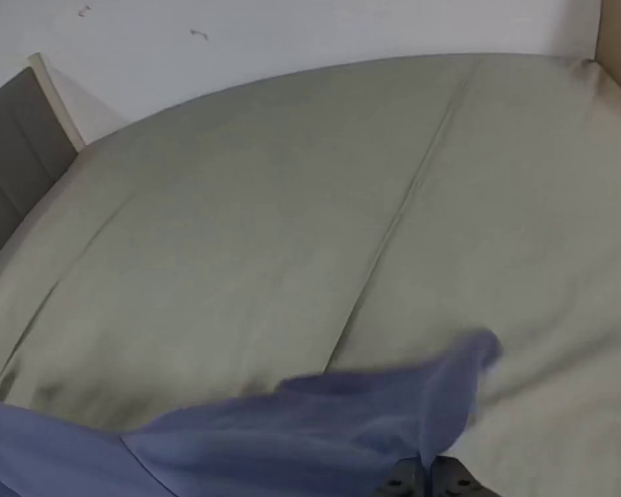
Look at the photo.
- From the camera's point of view, is pixel column 510, row 63 or pixel column 587, row 435 farther away?
= pixel column 510, row 63
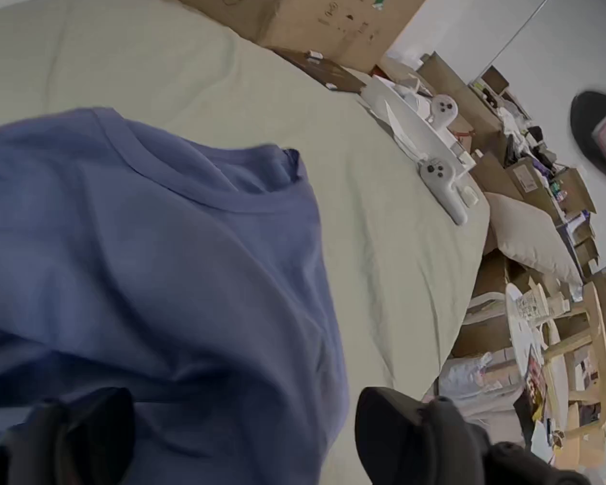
- From the camera's point of view, is pixel column 399, row 349 or pixel column 356, row 455 farther away?
= pixel column 399, row 349
